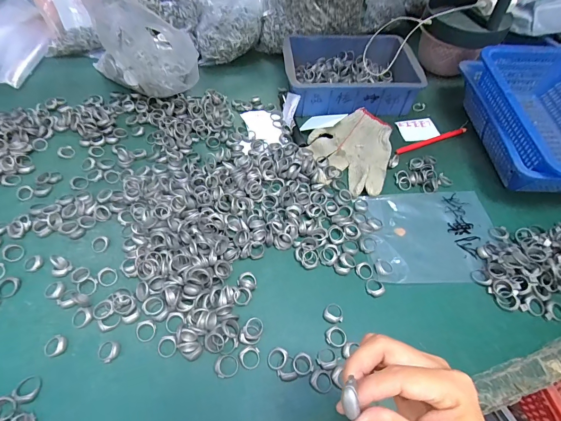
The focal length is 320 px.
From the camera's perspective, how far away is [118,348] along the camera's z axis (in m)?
0.350

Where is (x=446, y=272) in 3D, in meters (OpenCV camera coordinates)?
(0.223, 0.083, 0.430)

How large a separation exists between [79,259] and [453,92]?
29.56 inches

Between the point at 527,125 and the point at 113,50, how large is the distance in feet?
2.280

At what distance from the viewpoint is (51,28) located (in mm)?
695

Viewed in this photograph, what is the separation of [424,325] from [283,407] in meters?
0.191

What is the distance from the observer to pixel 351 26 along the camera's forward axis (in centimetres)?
71.5

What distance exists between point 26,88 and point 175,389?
0.640 meters

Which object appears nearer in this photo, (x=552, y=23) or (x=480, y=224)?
(x=480, y=224)

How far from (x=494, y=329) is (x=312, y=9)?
0.650 metres

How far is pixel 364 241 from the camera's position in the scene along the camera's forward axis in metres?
0.445

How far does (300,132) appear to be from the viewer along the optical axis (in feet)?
1.877

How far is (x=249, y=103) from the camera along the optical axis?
622mm

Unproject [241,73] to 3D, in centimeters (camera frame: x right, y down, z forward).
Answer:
(-8.6, -30.2, 70.8)

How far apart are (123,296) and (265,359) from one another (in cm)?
18.2

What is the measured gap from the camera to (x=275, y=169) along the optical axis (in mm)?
511

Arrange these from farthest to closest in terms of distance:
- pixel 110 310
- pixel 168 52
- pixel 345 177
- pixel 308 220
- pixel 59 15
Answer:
pixel 59 15 → pixel 168 52 → pixel 345 177 → pixel 308 220 → pixel 110 310

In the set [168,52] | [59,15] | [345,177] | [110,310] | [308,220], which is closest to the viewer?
[110,310]

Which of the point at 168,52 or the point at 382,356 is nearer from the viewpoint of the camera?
the point at 382,356

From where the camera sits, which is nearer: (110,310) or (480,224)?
(110,310)

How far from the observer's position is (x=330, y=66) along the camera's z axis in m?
0.662

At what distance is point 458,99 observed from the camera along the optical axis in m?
0.666

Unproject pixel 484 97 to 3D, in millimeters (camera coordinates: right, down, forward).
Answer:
(357, -199, 563)
